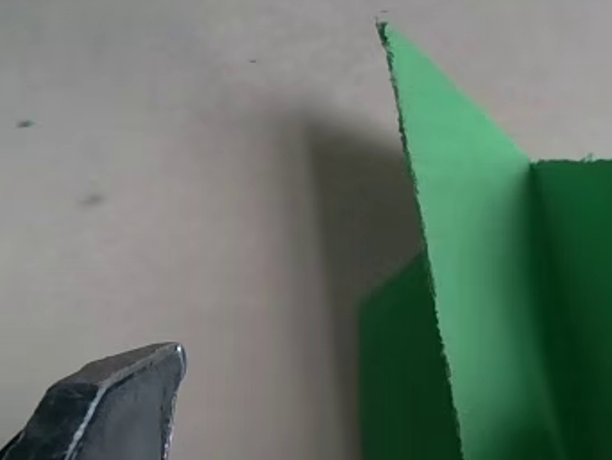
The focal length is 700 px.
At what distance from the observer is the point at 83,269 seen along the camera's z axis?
155 millimetres

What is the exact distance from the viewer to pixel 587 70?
7.59 inches

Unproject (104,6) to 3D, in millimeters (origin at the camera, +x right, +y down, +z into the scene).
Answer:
(-55, -62, 205)

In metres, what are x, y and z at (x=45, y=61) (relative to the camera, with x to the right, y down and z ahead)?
(-0.066, -0.043, 0.190)

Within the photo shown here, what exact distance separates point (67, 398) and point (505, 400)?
6.6cm

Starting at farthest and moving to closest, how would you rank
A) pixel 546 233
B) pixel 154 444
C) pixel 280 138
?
pixel 280 138 → pixel 546 233 → pixel 154 444

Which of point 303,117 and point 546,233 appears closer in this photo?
point 546,233

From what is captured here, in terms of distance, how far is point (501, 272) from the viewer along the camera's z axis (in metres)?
0.13

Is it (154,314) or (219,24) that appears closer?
(154,314)

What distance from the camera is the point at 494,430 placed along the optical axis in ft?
0.33

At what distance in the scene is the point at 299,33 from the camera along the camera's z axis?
206 millimetres

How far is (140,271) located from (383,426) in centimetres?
6.3

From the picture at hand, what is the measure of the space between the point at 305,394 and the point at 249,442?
0.049 ft

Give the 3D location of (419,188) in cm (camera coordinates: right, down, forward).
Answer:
(2.0, -0.7, 12.2)

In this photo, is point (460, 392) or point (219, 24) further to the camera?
point (219, 24)

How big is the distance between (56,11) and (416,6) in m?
0.10

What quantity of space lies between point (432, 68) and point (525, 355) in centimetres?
6.3

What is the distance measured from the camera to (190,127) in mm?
180

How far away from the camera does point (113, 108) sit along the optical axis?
0.18 meters

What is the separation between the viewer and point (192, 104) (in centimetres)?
18.5

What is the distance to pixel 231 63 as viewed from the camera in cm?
19.5

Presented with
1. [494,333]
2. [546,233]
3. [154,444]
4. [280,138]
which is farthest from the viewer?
[280,138]

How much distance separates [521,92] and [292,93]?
62 millimetres
